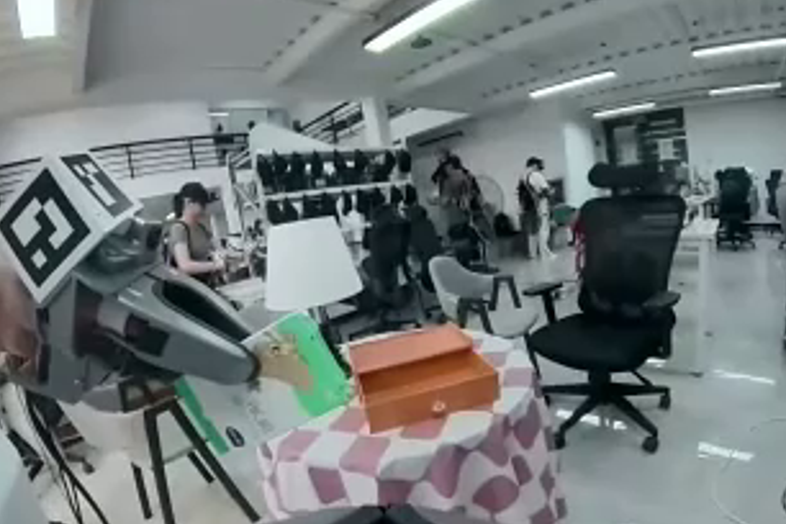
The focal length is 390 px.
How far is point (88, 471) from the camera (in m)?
1.872
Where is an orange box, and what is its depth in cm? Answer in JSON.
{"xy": [422, 373], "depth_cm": 76.2}
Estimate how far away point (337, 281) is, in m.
0.787
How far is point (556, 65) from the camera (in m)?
4.598
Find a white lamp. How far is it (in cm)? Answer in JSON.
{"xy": [306, 263], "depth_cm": 77.7}
